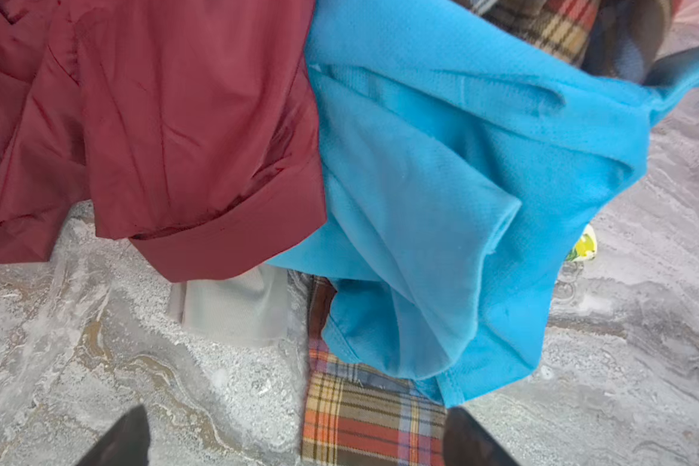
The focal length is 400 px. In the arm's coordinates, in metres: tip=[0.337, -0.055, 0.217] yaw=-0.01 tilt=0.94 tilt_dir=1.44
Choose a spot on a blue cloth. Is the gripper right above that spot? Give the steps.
Blue cloth: at (482, 145)
Spot straight below the gripper: (243, 422)
Offset right in the image: about 0.070 m
Offset up in the image: about 0.085 m
Image right, in the arm's axes = (cos(yaw), sin(yaw)) = (cos(-0.01), sin(-0.01)) = (1.000, -0.010)
Image up, in the arm's axes = (-sin(yaw), cos(yaw)) = (0.010, 1.000)
Move = offset right * image right + offset up * image up = 0.070 * (1.000, -0.010) + 0.085 * (0.010, 1.000) = (0.071, 0.084) m
New position = tip + move = (0.337, -0.055) + (0.071, 0.084) = (0.408, 0.029) m
Length of the move = sqrt(0.071^2 + 0.084^2) = 0.110 m
Lined up (within 0.02 m)? 0.110 >= 0.02, so no
